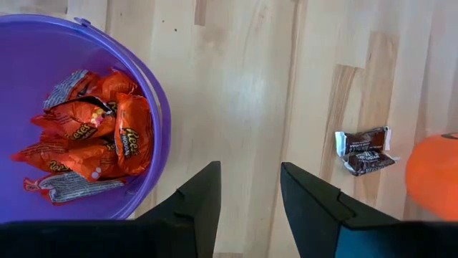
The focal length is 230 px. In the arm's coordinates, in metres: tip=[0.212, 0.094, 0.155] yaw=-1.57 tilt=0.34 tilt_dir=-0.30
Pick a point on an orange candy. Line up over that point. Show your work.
Orange candy: at (134, 124)
Spot straight below the gripper: (225, 143)
Offset right in the image ≈ -0.082 m
Offset up in the image ≈ 0.022 m
Image right, in the arm's axes = (cos(yaw), sin(yaw)) = (cos(-1.57), sin(-1.57)) = (0.001, -1.000)
Image up, in the arm's axes = (-sin(yaw), cos(yaw)) = (1.000, 0.001)
Move = offset right * image right + offset up * image up = -0.082 * (0.001, -1.000) + 0.022 * (1.000, 0.001) = (0.022, 0.082) m
Goal = tip + move = (0.212, 0.094) + (0.022, 0.082) = (0.234, 0.176) m
Length of the move = sqrt(0.022^2 + 0.082^2) = 0.085 m
Already lined up (within 0.02 m)? 0.085 >= 0.02, so no
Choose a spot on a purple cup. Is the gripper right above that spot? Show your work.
Purple cup: at (51, 46)
Spot straight below the gripper: (225, 143)
Offset right in the image ≈ -0.133 m
Offset up in the image ≈ 0.079 m
Image right, in the arm's axes = (cos(yaw), sin(yaw)) = (cos(-1.57), sin(-1.57)) = (0.001, -1.000)
Image up, in the arm's axes = (-sin(yaw), cos(yaw)) = (1.000, 0.001)
Move = offset right * image right + offset up * image up = -0.133 * (0.001, -1.000) + 0.079 * (1.000, 0.001) = (0.079, 0.133) m
Goal = tip + move = (0.212, 0.094) + (0.079, 0.133) = (0.291, 0.227) m
Length of the move = sqrt(0.079^2 + 0.133^2) = 0.155 m
Lined up (within 0.02 m)? 0.155 >= 0.02, so no
